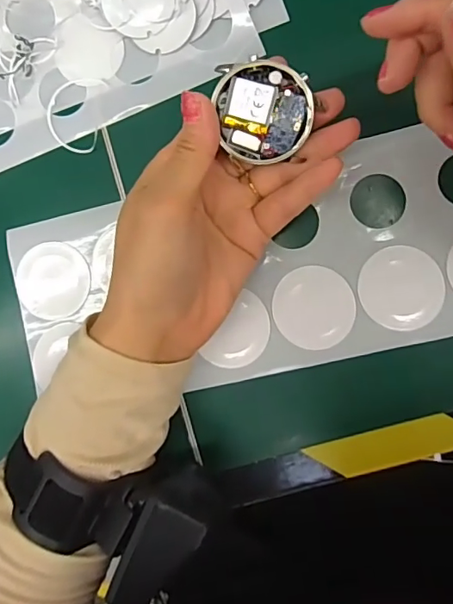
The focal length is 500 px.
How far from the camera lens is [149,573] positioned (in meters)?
0.253

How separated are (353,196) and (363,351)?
3.22 inches

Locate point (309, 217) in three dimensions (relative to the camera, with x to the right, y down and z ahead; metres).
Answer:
(0.046, -0.048, 0.268)

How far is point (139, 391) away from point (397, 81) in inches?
6.58

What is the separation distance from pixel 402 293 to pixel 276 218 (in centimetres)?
8.5

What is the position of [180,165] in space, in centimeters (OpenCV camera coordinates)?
(-1.9, -5.9, 20.4)

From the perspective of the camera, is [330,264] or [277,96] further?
[330,264]

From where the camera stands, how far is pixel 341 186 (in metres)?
0.261

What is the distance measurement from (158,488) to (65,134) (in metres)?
0.191

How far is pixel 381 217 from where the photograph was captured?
0.261m

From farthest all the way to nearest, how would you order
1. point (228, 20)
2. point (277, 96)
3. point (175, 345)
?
point (228, 20) > point (175, 345) > point (277, 96)

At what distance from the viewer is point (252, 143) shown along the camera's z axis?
0.217 meters

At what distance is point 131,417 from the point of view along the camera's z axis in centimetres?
23.6

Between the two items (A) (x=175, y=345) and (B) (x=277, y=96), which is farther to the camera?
(A) (x=175, y=345)

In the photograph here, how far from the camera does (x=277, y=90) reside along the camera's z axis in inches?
8.25

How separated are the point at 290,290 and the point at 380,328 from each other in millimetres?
50

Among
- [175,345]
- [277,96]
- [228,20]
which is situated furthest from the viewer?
[228,20]

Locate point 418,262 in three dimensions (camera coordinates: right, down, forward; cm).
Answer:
(10.1, -2.3, 26.2)

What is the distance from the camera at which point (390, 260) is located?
0.265 m

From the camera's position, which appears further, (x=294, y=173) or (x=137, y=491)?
(x=137, y=491)

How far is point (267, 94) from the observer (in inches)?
8.24

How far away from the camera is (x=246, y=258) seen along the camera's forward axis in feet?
0.795

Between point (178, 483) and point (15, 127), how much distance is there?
0.691 feet
